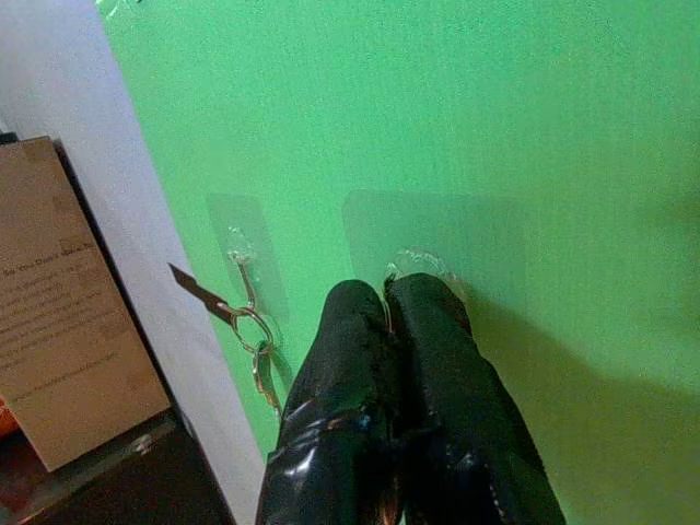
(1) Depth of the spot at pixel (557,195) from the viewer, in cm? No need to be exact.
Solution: approx. 8 centimeters
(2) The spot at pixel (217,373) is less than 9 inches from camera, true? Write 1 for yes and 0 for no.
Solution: 0
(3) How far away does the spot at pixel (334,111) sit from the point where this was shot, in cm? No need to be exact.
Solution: approx. 11 centimeters
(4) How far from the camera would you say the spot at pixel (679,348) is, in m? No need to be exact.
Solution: approx. 0.07 meters
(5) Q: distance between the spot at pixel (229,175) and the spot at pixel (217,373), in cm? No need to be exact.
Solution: approx. 22 centimeters
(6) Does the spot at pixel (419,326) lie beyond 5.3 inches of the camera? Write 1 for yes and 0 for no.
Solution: 0
